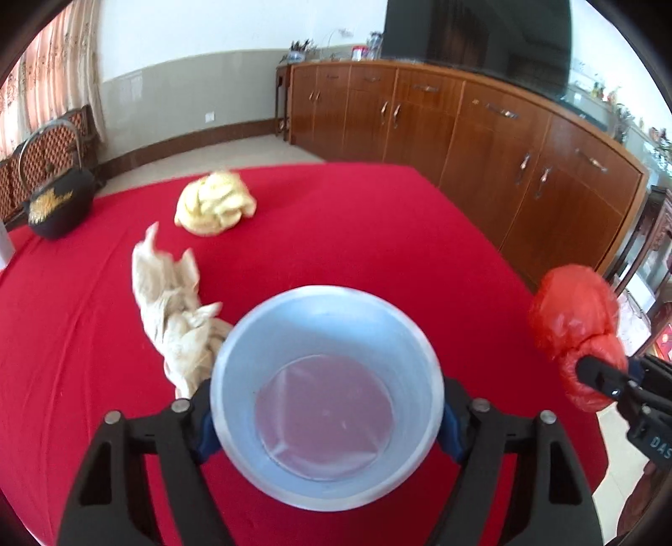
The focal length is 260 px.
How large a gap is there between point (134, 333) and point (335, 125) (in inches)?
66.87

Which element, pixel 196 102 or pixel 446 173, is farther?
pixel 196 102

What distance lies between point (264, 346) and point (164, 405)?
8.4 cm

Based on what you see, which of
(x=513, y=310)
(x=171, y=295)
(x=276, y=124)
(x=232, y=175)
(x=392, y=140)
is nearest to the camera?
(x=171, y=295)

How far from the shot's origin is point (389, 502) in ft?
0.299

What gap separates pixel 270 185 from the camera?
0.318 m

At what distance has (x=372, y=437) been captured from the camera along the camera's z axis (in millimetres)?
99

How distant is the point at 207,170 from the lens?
5.194ft

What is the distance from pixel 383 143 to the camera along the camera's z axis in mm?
1193

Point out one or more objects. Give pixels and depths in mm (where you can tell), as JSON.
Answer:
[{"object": "yellow wad", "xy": [214, 204], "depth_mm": 212}, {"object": "red tablecloth", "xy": [336, 227], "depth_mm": 251}, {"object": "beige paper wad", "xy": [172, 307], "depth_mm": 131}, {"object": "blue plastic cup", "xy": [326, 378], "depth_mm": 114}, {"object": "black teapot", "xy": [57, 202]}]

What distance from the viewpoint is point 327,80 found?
4.250ft

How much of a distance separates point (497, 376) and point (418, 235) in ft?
0.532

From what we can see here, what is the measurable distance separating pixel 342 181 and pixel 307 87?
69.90 inches

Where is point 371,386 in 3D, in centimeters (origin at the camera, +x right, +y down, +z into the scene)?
(2.0, 4.7, 11.2)

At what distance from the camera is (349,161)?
4.857ft

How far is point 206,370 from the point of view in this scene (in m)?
0.115

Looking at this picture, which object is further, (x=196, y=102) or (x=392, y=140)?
(x=196, y=102)

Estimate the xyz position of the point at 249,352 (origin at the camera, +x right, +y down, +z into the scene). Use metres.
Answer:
(-0.031, 0.026, 0.095)
